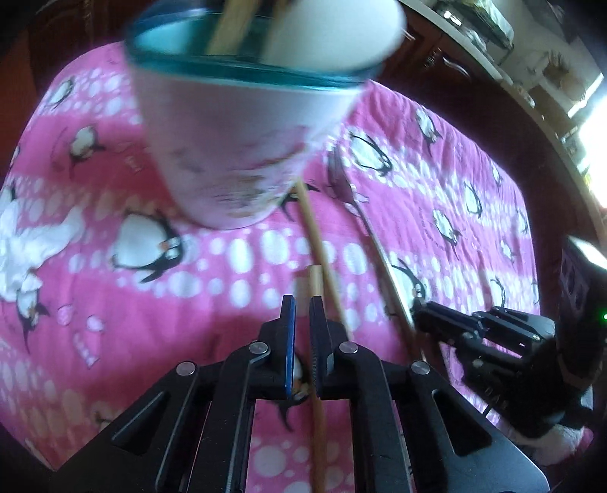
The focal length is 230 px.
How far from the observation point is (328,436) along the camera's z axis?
0.362 ft

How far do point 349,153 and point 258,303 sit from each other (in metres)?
0.17

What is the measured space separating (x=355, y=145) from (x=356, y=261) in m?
0.13

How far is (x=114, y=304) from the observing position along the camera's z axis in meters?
0.10

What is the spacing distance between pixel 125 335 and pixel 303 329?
108 millimetres

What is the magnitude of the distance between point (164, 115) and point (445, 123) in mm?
350

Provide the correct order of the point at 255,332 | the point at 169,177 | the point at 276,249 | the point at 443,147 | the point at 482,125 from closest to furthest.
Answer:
the point at 169,177 → the point at 255,332 → the point at 276,249 → the point at 443,147 → the point at 482,125

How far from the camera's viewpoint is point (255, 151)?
0.08m

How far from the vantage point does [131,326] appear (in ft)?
0.34

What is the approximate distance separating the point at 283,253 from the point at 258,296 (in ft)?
0.11

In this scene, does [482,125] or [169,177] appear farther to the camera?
[482,125]

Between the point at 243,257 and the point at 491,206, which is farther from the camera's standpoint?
the point at 491,206

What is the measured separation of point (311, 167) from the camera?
7.70 inches

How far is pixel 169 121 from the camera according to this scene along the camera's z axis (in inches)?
2.46

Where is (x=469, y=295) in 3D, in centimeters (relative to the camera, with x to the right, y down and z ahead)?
(18.2, 5.1, 20.0)

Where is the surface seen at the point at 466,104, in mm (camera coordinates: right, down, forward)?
(761, -660, 712)

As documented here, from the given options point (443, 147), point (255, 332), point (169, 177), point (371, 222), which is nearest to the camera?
point (169, 177)

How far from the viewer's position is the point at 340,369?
0.07 meters

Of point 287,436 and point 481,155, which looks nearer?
point 287,436

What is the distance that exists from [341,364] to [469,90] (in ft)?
3.86

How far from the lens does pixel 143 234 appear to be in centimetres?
12.6

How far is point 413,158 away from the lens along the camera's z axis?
0.25 meters

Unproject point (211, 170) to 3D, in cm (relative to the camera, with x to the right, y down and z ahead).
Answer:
(-3.7, -3.2, 8.8)
